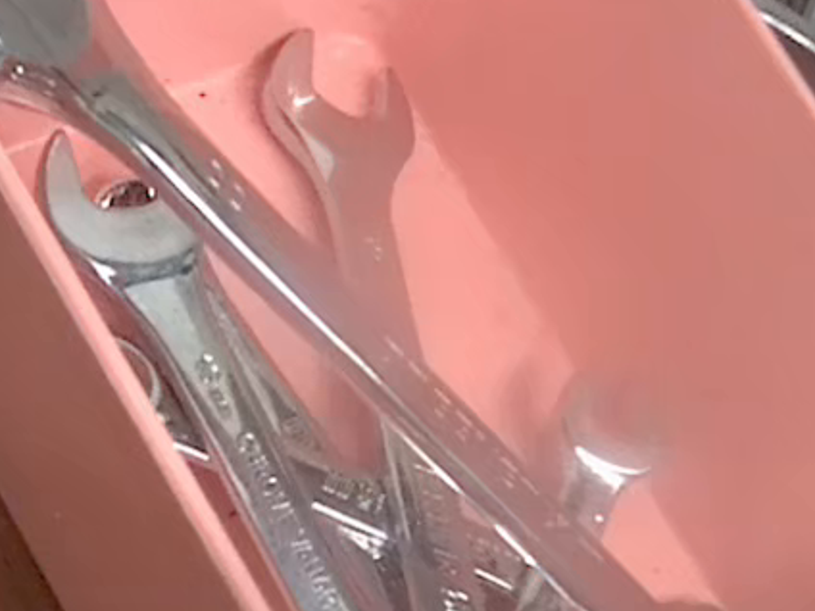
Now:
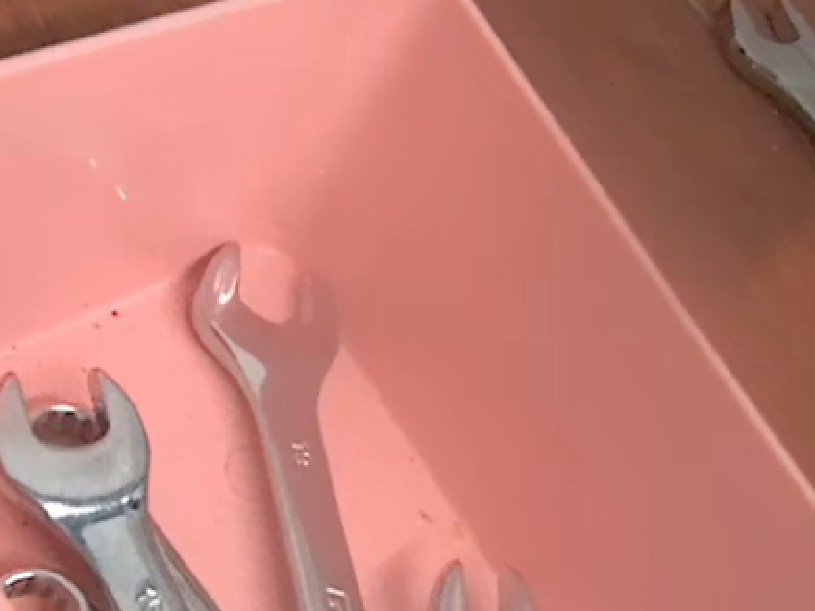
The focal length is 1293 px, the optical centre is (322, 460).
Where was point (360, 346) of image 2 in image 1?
[442, 137]
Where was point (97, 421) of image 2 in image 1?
[140, 190]
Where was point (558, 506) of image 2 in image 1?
[636, 306]
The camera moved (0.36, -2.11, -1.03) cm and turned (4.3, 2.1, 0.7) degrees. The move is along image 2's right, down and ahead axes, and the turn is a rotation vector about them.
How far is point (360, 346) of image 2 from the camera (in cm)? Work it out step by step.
In image 1: (442, 137)
Lens distortion: small, but non-square pixels can throw off triangulation
Depth ≈ 32.6 cm
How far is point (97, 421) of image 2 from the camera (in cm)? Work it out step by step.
In image 1: (140, 190)
Lens distortion: small, but non-square pixels can throw off triangulation
Depth ≈ 28.1 cm
